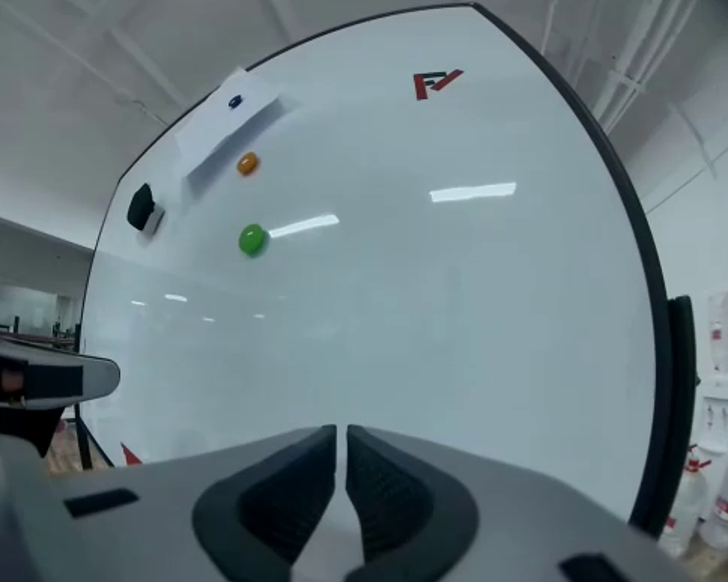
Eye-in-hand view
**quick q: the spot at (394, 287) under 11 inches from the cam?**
Yes.

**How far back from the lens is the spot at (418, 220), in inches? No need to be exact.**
The estimated depth of the spot at (418, 220) from the camera is 7 inches.

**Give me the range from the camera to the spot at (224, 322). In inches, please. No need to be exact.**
The camera is separated from the spot at (224, 322) by 8 inches.

